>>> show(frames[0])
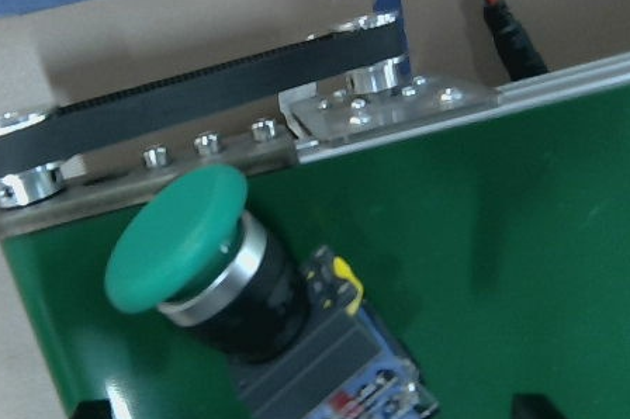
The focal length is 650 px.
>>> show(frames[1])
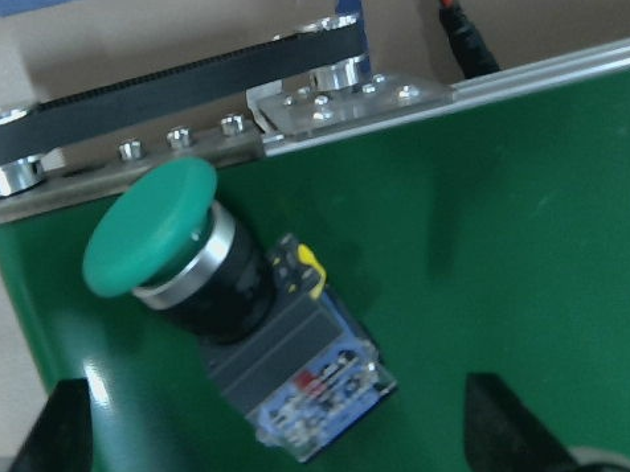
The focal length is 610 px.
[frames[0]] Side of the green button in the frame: left.
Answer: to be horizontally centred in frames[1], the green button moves right.
